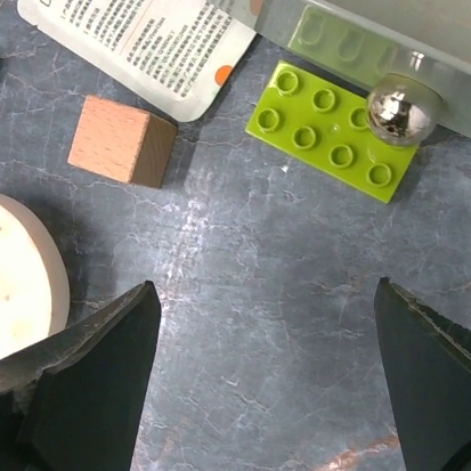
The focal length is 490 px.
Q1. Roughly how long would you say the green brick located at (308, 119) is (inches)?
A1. 2.5

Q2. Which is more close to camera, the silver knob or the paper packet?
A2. silver knob

